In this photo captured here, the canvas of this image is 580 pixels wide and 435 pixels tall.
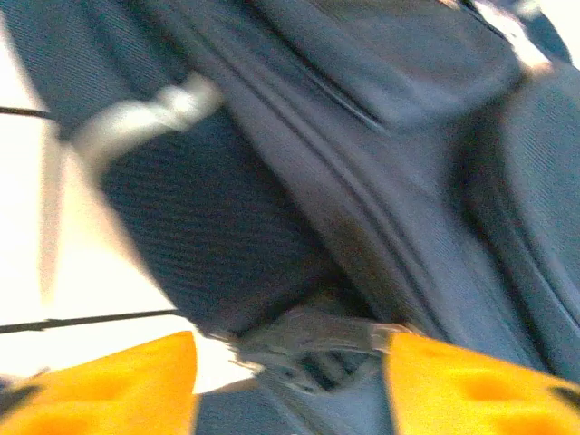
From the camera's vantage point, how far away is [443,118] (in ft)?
0.418

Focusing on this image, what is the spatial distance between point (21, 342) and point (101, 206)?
6.6cm

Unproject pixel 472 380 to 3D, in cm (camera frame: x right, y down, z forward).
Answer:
(3.7, 3.2, 7.2)

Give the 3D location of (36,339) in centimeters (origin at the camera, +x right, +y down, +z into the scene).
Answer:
(-10.6, 5.0, 14.9)

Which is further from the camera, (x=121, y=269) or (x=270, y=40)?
(x=121, y=269)

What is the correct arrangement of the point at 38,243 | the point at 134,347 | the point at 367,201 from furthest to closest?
the point at 38,243, the point at 367,201, the point at 134,347

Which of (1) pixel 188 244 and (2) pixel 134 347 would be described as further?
(1) pixel 188 244

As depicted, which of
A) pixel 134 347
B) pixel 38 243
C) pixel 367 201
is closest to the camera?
pixel 134 347

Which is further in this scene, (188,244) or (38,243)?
(38,243)

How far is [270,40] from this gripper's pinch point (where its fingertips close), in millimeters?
95

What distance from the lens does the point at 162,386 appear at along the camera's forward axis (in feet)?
0.214

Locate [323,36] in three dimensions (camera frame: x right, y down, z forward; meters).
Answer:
(0.011, -0.058, 0.113)

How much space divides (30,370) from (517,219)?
19.6 centimetres

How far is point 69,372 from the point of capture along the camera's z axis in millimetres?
69

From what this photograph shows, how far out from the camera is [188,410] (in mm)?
81

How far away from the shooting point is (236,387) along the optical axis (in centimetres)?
17.0

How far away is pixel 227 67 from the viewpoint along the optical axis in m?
0.111

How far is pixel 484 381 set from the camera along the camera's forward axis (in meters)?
0.071

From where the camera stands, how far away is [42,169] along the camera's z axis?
0.546 ft

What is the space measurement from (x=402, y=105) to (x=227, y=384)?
14.4 centimetres

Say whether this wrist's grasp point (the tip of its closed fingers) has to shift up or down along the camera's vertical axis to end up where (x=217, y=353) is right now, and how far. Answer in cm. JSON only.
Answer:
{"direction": "down", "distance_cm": 3.0}

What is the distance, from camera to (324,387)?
0.391ft

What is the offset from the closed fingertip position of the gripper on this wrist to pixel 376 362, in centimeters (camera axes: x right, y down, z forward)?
(2.6, 1.1, 1.8)

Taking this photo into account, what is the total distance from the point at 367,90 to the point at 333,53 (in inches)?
0.62

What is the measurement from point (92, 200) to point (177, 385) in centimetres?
12.9

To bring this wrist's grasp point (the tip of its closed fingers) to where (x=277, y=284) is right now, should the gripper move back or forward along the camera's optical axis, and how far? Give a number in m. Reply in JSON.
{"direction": "forward", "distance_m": 0.024}

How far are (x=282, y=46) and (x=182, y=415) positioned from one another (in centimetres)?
10.7
